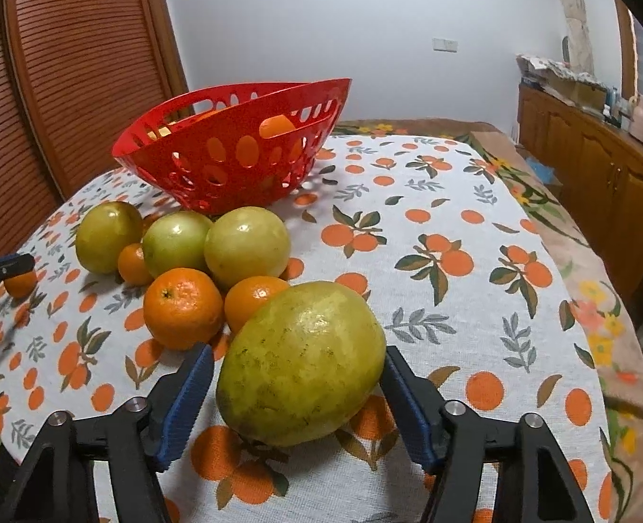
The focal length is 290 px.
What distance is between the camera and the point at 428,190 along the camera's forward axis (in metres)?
0.260

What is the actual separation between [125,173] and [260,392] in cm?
52.5

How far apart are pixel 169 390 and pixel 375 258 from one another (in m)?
0.152

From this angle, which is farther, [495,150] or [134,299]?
[495,150]

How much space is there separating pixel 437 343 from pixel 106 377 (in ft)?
0.642

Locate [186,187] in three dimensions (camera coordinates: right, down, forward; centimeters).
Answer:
(-10.5, -5.9, 20.7)

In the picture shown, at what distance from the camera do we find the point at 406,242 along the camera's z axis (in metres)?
0.205

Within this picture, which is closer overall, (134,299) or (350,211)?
(134,299)

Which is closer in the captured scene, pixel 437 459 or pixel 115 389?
pixel 437 459

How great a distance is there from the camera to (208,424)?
117 mm

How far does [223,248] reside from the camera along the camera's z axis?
0.150 metres

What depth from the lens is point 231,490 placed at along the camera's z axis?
0.303 feet

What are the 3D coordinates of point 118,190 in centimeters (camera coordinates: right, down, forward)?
(-31.5, -11.5, 36.9)

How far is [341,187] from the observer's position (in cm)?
27.6

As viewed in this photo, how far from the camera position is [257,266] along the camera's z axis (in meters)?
0.154

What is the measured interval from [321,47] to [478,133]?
1.234m

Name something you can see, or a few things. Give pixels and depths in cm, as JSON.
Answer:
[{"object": "red basket", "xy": [189, 145], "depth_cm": 16.1}, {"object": "large yellow-green fruit", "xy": [300, 366], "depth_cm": 8.4}]

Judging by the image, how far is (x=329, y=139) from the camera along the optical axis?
38.8cm
